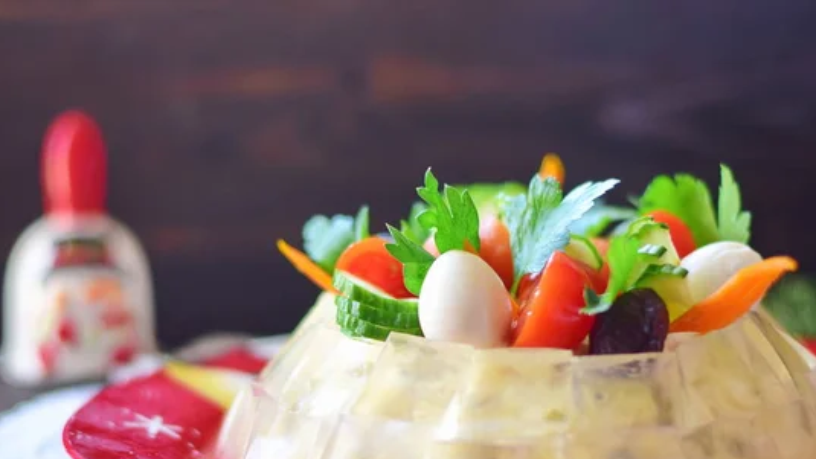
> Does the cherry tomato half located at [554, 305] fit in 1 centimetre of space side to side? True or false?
False.
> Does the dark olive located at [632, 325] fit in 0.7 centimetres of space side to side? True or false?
False.
